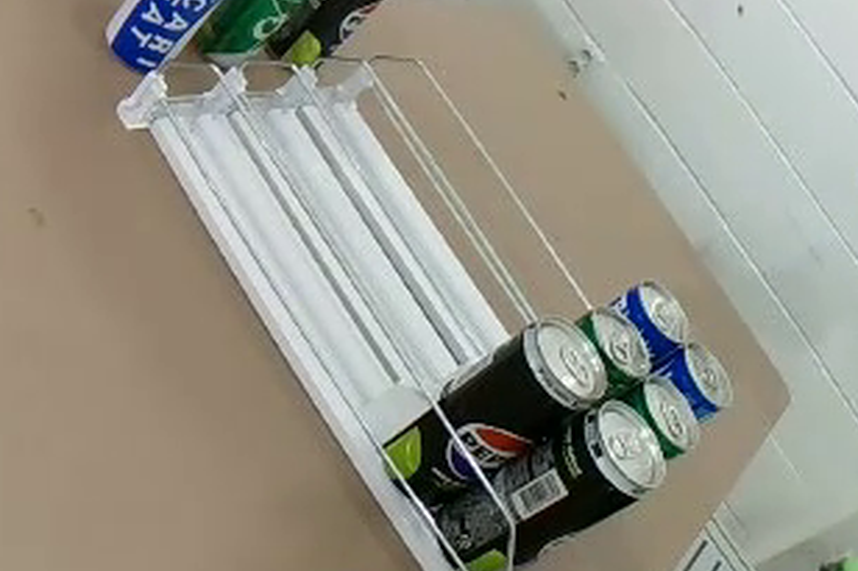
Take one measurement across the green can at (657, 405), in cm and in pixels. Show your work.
True span ≈ 5.2 cm
Opposite edges: (638, 383), (692, 446)
Span in pixels = √((692 - 638)² + (446 - 383)²) = 83 px
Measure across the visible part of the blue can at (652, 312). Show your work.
True span ≈ 5.0 cm
Opposite edges: (633, 287), (678, 347)
Span in pixels = √((678 - 633)² + (347 - 287)²) = 75 px
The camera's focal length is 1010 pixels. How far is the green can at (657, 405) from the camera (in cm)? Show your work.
Depth = focal length × true span / span in pixels = 1010 × 5.2 / 83 = 63.3 cm
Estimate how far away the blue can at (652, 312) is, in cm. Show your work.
Depth = focal length × true span / span in pixels = 1010 × 5.0 / 75 = 67.3 cm
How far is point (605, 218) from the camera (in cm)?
105.1
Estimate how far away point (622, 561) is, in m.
0.737
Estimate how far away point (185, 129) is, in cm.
61.8
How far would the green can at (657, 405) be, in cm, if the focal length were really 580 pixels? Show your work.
Depth = focal length × true span / span in pixels = 580 × 5.2 / 83 = 36.3 cm
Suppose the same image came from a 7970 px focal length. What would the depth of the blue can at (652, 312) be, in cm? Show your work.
Depth = focal length × true span / span in pixels = 7970 × 5.0 / 75 = 531.3 cm
